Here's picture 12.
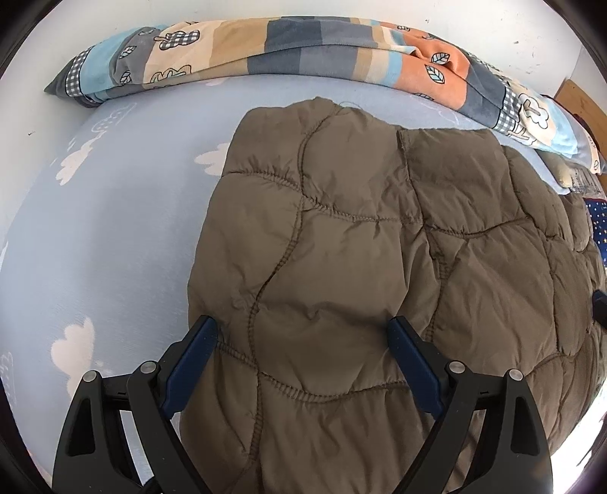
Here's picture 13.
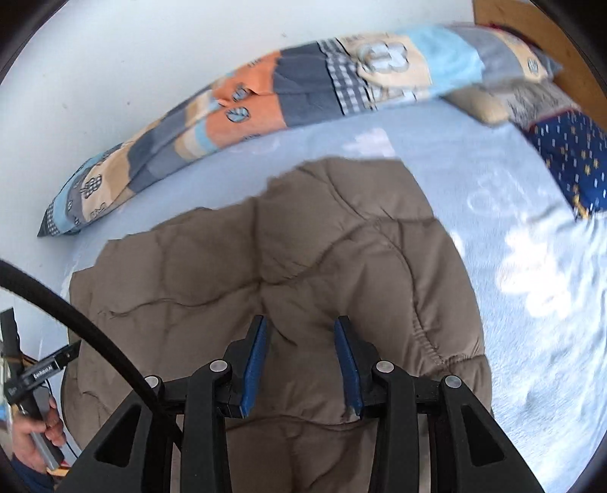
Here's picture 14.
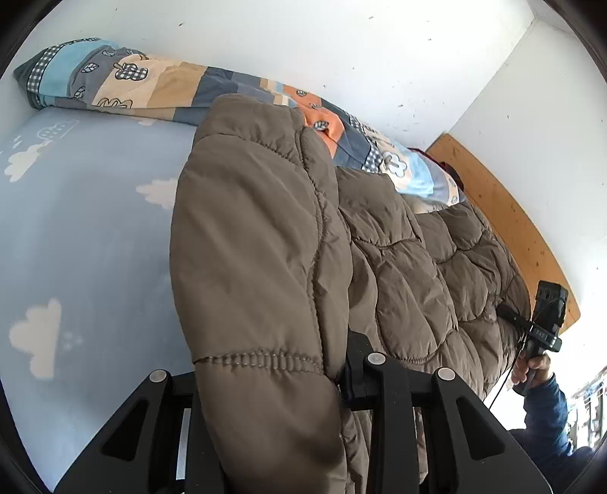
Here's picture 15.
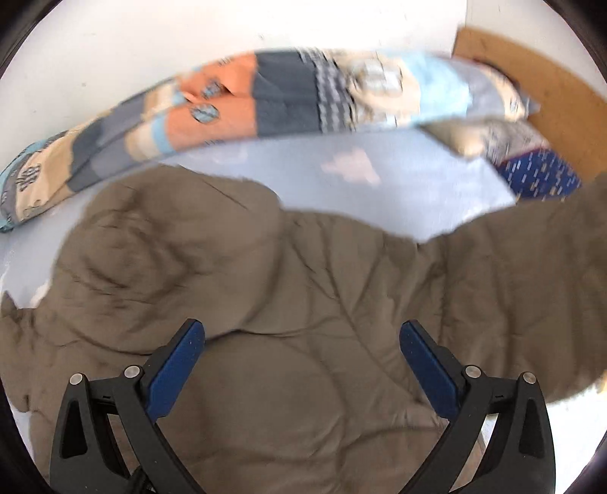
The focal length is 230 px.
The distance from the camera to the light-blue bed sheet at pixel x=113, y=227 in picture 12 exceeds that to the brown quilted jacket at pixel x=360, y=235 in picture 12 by 9 centimeters.
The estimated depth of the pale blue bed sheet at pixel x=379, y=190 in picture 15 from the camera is 32 centimeters.
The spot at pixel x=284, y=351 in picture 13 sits 11 centimeters from the camera.
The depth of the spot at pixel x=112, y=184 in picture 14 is 26 centimeters.
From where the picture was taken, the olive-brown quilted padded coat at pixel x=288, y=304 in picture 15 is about 18 centimeters away.
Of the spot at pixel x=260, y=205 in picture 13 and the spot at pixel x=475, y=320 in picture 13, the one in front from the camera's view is the spot at pixel x=475, y=320 in picture 13.
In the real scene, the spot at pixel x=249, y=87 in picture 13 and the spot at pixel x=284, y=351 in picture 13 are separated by 50 centimeters, point to point.
